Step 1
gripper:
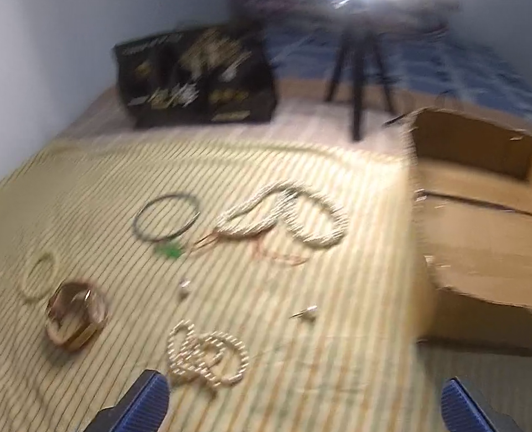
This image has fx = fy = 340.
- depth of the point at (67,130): 575 mm
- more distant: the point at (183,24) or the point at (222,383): the point at (183,24)
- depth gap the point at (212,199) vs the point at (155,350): 124 mm
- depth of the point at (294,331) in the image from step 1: 223 mm
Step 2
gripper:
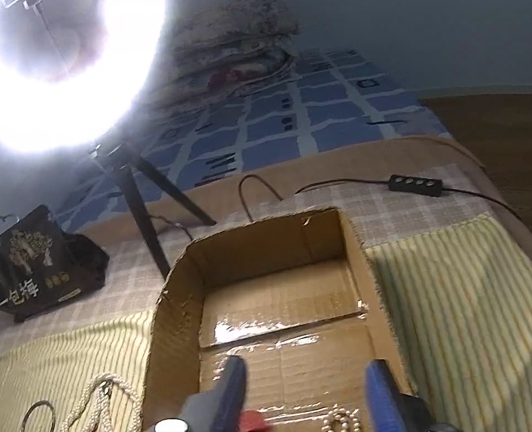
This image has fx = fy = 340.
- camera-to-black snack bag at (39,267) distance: 421 mm
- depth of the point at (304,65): 1245 mm
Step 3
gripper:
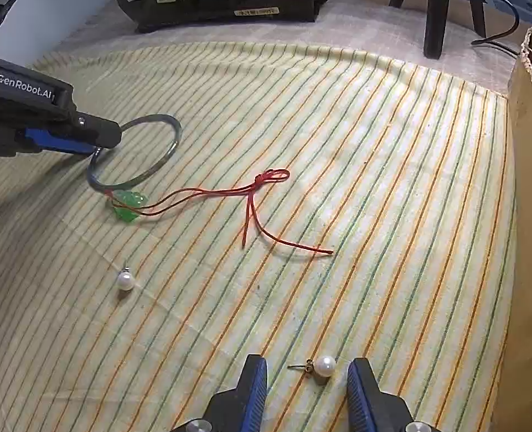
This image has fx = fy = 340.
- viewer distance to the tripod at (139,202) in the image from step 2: 398 mm
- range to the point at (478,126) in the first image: 325 mm
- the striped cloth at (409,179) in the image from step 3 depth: 165 mm
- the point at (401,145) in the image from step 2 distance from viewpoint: 512 mm
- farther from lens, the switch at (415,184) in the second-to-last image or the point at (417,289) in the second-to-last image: the switch at (415,184) in the second-to-last image
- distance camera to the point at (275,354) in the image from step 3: 126 mm
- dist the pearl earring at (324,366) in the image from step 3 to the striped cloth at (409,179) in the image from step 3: 104 mm
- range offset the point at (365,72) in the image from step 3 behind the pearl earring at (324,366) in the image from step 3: 108 mm
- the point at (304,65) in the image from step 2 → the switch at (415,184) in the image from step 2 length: 1018 mm
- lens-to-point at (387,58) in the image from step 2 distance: 1425 mm
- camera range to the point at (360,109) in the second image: 720 mm
